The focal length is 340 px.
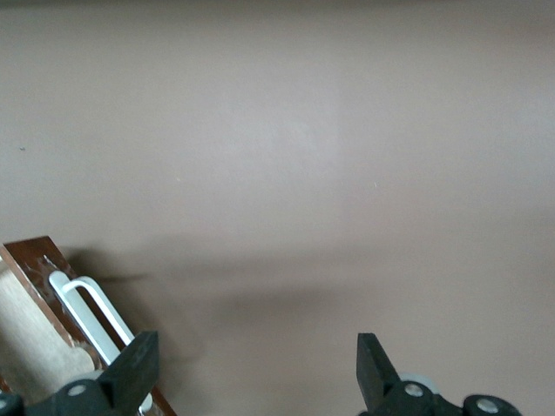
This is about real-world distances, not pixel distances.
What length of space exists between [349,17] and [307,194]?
296 millimetres

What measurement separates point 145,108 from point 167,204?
0.531 ft

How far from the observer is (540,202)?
581 mm

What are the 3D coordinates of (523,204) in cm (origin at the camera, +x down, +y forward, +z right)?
(-0.7, 58.1, 42.8)

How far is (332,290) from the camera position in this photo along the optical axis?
1.941 ft

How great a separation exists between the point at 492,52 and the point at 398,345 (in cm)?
52.7

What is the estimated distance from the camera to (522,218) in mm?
583

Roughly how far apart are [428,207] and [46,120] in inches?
25.91

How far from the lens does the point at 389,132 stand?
56.7 centimetres

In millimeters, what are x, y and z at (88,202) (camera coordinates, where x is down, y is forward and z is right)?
(-10, 573, -320)

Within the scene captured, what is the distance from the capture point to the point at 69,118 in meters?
0.56

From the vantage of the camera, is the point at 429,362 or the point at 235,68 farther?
the point at 429,362

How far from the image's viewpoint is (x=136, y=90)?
0.56m

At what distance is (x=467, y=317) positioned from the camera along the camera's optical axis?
1.965 feet

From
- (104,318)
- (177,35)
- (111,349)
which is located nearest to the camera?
(111,349)

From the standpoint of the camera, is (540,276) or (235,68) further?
(540,276)

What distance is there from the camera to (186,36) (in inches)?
21.66
